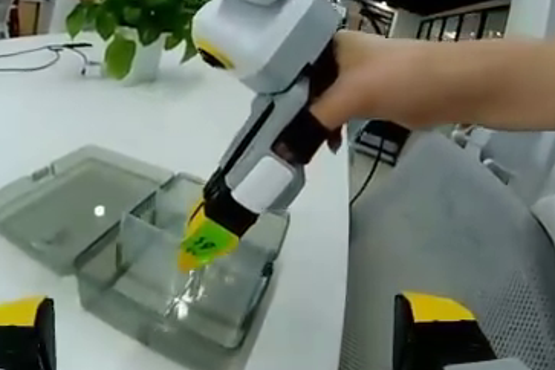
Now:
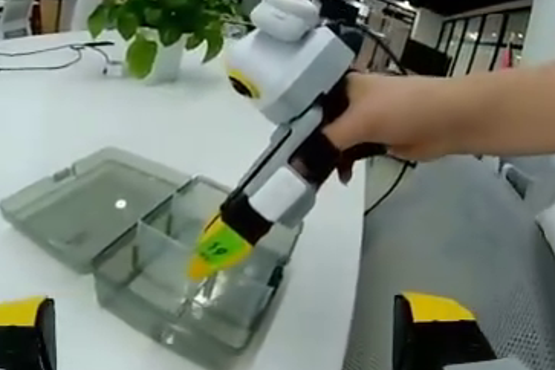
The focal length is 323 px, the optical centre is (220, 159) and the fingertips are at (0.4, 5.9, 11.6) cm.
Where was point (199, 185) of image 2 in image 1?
[182, 182]
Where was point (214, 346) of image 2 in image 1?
[205, 346]
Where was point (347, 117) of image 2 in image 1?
[338, 91]
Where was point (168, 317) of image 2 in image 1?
[156, 317]
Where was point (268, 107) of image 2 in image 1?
[246, 79]
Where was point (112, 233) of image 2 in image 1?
[94, 232]
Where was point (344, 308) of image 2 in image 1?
[337, 303]
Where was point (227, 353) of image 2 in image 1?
[219, 354]
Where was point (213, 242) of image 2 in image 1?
[199, 236]
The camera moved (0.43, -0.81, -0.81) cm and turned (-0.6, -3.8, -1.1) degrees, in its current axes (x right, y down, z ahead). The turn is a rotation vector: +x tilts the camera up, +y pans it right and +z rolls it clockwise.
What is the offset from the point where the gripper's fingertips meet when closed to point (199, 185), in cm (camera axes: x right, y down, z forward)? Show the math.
Match in image 1: (182, 182)
Lens distortion: small
Without the rotation = (182, 182) rotated by (0.6, 3.8, 1.1) degrees = (203, 178)
Parallax in y = 178 − 185 = -7 px, too small to triangulate
Depth by eye ≈ 32.7 cm
Right of the camera = (x − centre x) × depth / focal length = (199 − 220) × 32.7 / 323 = -2.1 cm
Down from the camera = (y − centre y) × depth / focal length = (185 − 159) × 32.7 / 323 = 2.6 cm
From the fingertips = (right, down, depth) − fingertips = (-2.1, 2.6, 32.7) − (0.4, 5.9, 11.6) = (-2.5, -3.3, 21.1) cm
Would the fingertips close on that exact spot? no
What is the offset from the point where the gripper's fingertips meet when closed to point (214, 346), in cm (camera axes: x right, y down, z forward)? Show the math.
Match in image 1: (205, 346)
Lens distortion: too large to triangulate
Depth by eye ≈ 16.7 cm
Right of the camera ≈ -0.4 cm
Down from the camera ≈ 11.0 cm
From the fingertips = (right, down, depth) − fingertips = (-0.4, 11.0, 16.7) − (0.4, 5.9, 11.6) = (-0.8, 5.1, 5.1) cm
Would the fingertips close on that exact spot? no
